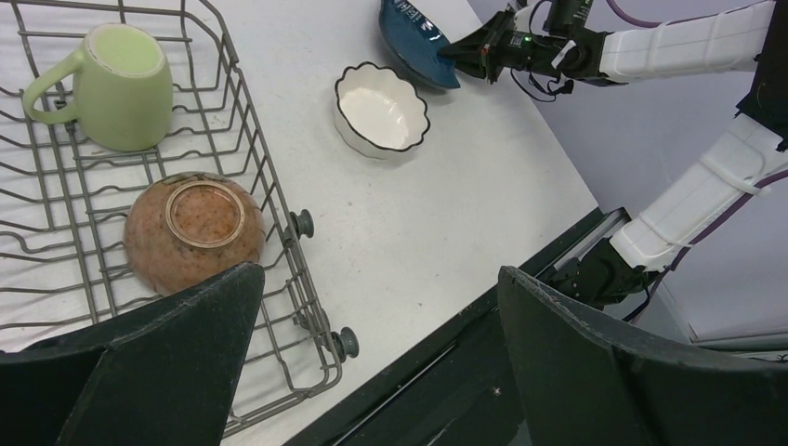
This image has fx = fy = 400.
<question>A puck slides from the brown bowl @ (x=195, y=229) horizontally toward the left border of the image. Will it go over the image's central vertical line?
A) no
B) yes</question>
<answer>A) no</answer>
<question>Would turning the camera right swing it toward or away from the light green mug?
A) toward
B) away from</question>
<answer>B) away from</answer>
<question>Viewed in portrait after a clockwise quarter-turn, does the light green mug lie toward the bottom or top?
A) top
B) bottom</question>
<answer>A) top</answer>
